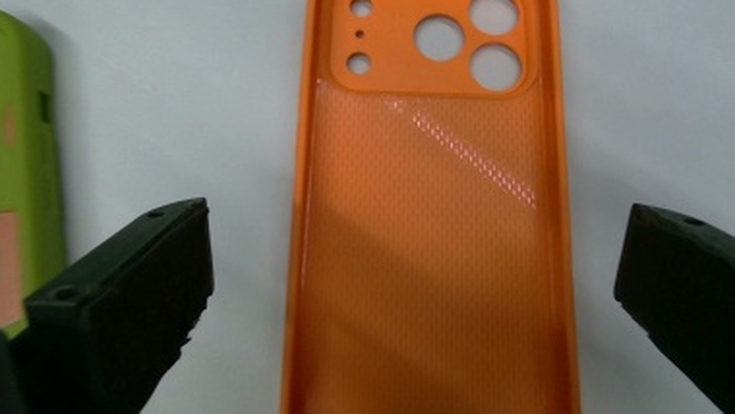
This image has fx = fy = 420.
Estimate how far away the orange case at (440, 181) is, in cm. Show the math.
True size: about 7.6 cm
Edge pixels: (296, 181), (565, 181)
Apparent size = 565 - 296 = 269 px
Distance = focal length * true size / apparent size = 420 * 7.6 / 269 = 11.9 cm
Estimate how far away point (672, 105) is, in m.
0.125
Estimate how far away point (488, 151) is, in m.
0.123
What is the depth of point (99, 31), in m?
0.134
